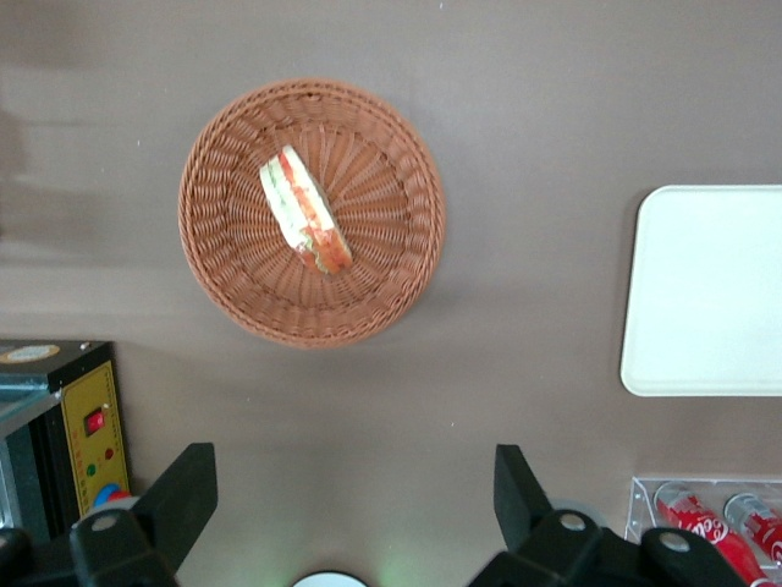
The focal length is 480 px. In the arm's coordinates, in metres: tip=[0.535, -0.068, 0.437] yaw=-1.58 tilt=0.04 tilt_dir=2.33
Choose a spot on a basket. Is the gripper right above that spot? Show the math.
Basket: at (392, 263)
Spot straight below the gripper: (391, 276)
Error right in the picture: about 0.001 m
Error up in the picture: about 0.016 m
Picture right, in the arm's axes = (cos(yaw), sin(yaw)) = (cos(-1.58), sin(-1.58)) = (-0.009, -1.000)
Picture up, in the arm's axes = (-sin(yaw), cos(yaw)) = (1.000, -0.009)
Move = error right * picture right + error up * picture up = 0.001 * (-0.009, -1.000) + 0.016 * (1.000, -0.009) = (0.016, -0.001) m
New position = tip + move = (0.535, -0.068) + (0.016, -0.001) = (0.551, -0.069) m
Length of the move = sqrt(0.016^2 + (-0.001)^2) = 0.016 m
Lined up (within 0.02 m)? 0.016 < 0.02, so yes
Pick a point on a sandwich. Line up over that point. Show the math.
Sandwich: at (304, 210)
Spot straight below the gripper: (391, 276)
Error right in the picture: about -0.083 m
Error up in the picture: about 0.080 m
Picture right, in the arm's axes = (cos(yaw), sin(yaw)) = (cos(-1.58), sin(-1.58)) = (-0.009, -1.000)
Picture up, in the arm's axes = (-sin(yaw), cos(yaw)) = (1.000, -0.009)
Move = error right * picture right + error up * picture up = -0.083 * (-0.009, -1.000) + 0.080 * (1.000, -0.009) = (0.081, 0.082) m
New position = tip + move = (0.535, -0.068) + (0.081, 0.082) = (0.616, 0.014) m
Length of the move = sqrt(0.081^2 + 0.082^2) = 0.115 m
Lined up before the move (within 0.02 m)? 0.115 >= 0.02, so no
